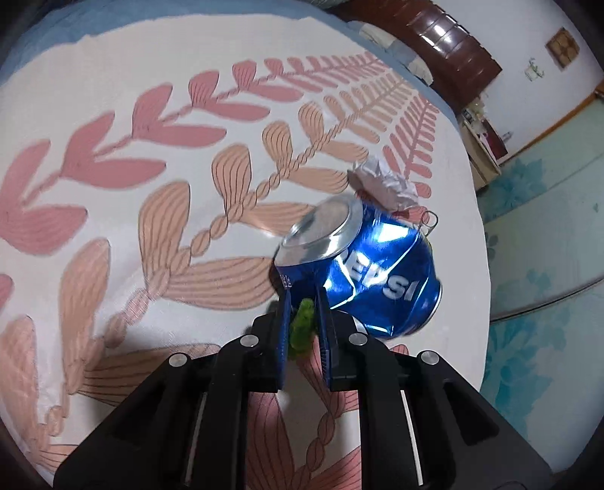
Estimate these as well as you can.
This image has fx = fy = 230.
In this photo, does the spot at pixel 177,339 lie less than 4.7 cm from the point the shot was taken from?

no

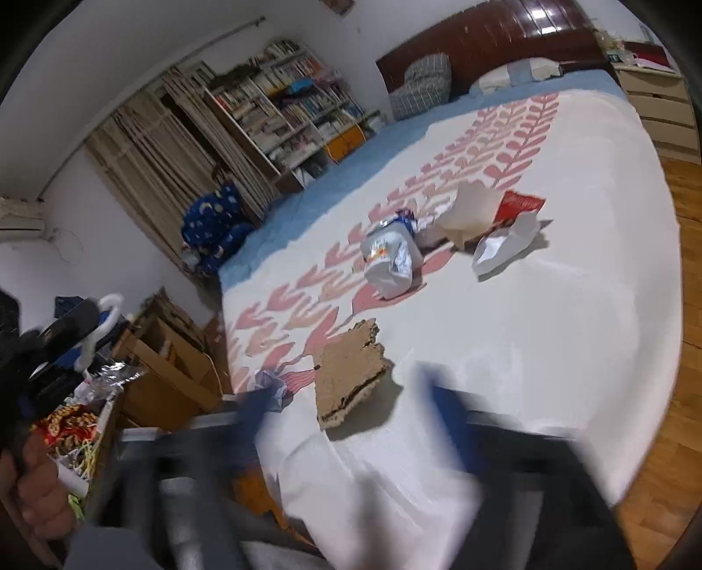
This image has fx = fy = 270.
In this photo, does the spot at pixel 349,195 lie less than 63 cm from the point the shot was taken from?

no

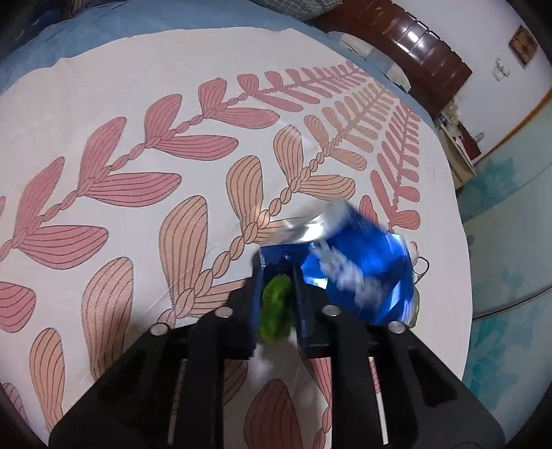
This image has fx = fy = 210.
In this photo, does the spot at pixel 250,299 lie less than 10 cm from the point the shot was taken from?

yes

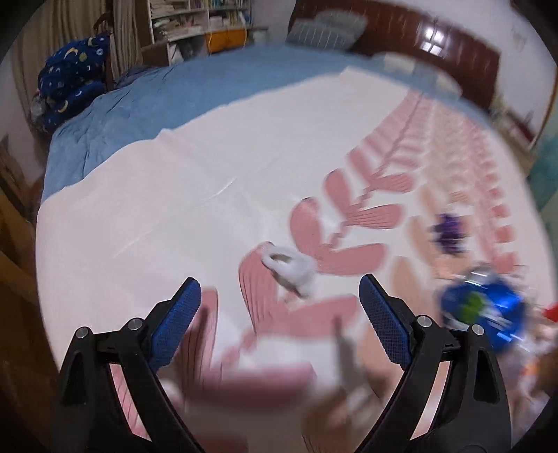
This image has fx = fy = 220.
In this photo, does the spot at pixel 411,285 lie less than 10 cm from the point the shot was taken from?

no

